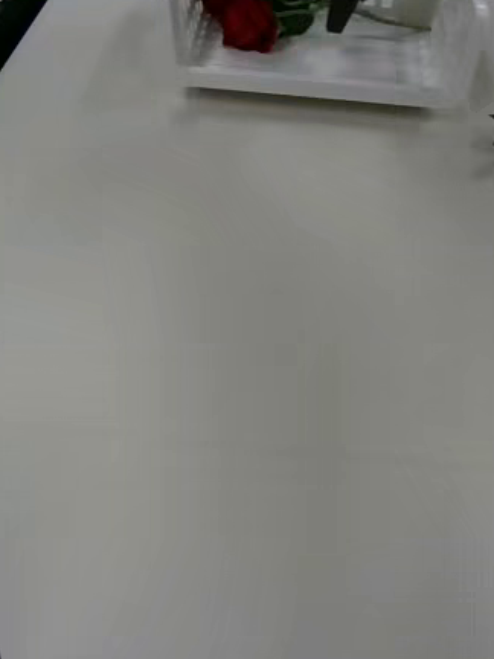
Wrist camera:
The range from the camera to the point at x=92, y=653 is 363 mm.
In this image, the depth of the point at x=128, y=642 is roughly 367 mm.
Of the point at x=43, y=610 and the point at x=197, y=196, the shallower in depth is the point at x=43, y=610.
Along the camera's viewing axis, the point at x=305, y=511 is 420 mm out.
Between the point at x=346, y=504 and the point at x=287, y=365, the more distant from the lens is the point at x=287, y=365.
